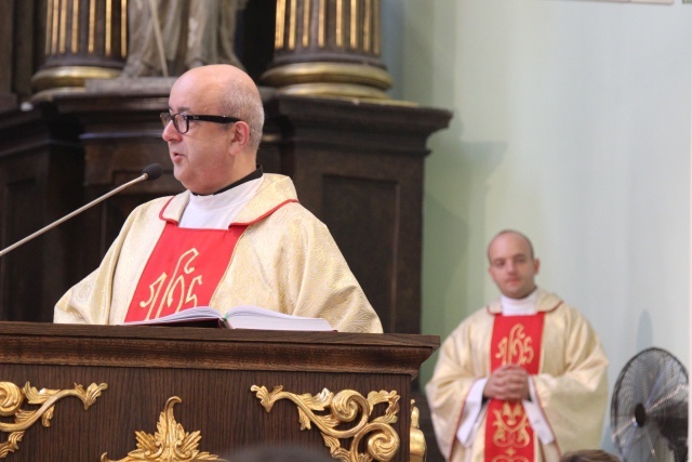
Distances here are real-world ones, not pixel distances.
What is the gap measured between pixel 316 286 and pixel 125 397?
1.88m

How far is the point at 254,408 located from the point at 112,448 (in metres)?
0.33

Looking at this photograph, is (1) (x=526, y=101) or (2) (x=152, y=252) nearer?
(2) (x=152, y=252)

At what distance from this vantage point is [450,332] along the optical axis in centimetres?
1577

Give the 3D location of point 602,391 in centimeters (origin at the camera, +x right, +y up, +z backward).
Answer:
(124, -77, -1323)

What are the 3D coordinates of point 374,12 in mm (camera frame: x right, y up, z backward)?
(150, 1145, -14352)

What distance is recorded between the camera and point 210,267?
8047 mm

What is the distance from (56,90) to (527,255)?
2569mm

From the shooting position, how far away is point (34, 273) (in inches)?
548

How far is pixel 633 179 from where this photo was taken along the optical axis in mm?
14414

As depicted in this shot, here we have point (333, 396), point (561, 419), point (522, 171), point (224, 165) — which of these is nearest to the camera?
point (333, 396)

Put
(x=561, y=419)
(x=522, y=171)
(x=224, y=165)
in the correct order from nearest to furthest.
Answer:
(x=224, y=165)
(x=561, y=419)
(x=522, y=171)

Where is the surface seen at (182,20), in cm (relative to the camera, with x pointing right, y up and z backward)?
(-84, 108, -1398)

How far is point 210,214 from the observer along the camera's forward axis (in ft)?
27.2

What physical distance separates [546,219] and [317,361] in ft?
31.9

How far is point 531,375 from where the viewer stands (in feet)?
43.3

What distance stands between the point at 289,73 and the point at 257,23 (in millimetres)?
1176

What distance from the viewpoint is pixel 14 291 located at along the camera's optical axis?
14.2 metres

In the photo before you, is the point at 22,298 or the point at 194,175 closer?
the point at 194,175

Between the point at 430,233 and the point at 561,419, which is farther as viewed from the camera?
the point at 430,233

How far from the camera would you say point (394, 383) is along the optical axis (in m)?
5.94

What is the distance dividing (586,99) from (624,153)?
716 mm

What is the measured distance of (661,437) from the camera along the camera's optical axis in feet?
39.1
